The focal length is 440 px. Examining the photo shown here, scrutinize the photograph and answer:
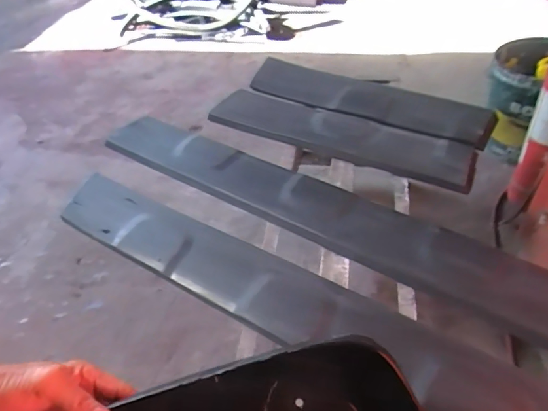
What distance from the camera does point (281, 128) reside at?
1013 millimetres

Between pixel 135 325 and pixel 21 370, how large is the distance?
2.444ft

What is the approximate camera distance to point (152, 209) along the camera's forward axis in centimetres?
82.8

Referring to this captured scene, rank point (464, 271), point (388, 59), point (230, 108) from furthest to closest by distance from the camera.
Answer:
1. point (388, 59)
2. point (230, 108)
3. point (464, 271)

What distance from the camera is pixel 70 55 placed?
215.4 centimetres

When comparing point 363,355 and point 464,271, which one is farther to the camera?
point 464,271

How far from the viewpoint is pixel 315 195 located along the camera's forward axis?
0.82 meters

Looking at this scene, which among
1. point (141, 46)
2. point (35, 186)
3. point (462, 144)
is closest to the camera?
point (462, 144)

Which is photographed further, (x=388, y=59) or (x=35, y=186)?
(x=388, y=59)

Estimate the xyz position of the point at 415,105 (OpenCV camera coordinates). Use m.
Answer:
(0.323, -0.228, 0.999)

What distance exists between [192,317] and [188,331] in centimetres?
3.6

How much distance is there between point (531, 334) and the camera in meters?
0.65

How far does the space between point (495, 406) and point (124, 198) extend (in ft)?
2.31

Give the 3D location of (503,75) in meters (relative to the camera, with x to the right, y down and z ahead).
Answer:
(0.652, -0.370, 1.246)

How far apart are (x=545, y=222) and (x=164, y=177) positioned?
107.9 cm

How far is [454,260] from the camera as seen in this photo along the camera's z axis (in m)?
0.72

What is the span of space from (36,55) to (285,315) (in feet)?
6.94

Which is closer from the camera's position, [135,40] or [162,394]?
[162,394]

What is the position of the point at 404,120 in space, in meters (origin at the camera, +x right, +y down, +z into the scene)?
(0.292, -0.190, 0.982)

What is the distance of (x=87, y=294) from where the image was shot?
1166 millimetres

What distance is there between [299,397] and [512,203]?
1.13 metres

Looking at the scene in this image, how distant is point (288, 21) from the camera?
247.1 centimetres

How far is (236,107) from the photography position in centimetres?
103.6
